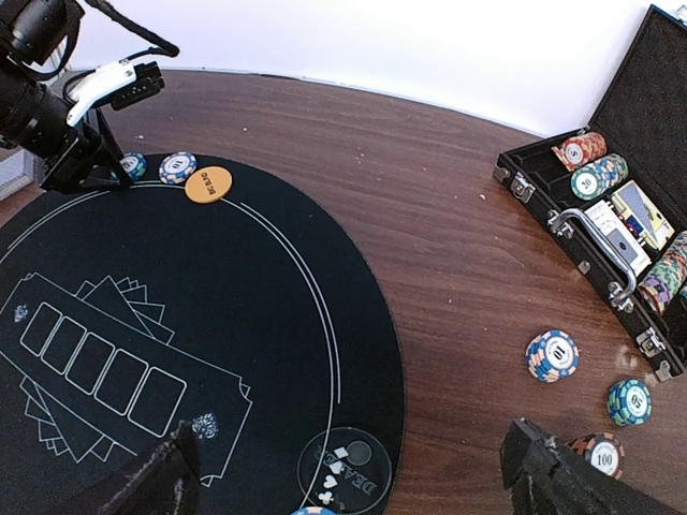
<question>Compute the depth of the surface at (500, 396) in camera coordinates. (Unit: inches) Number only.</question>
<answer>9.7</answer>
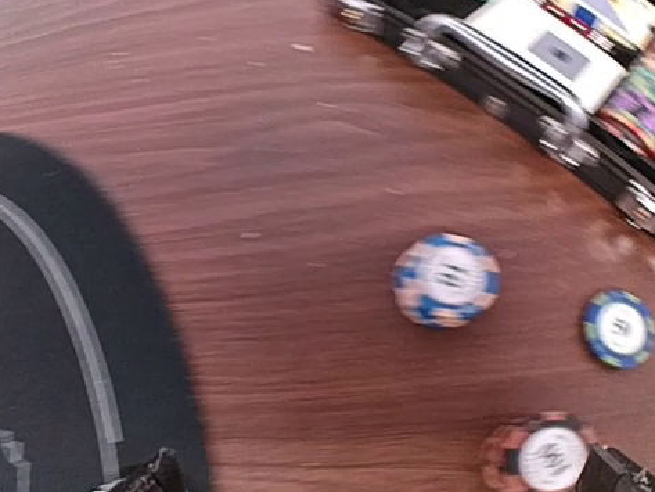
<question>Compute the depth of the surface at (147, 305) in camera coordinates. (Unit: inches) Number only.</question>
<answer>8.8</answer>
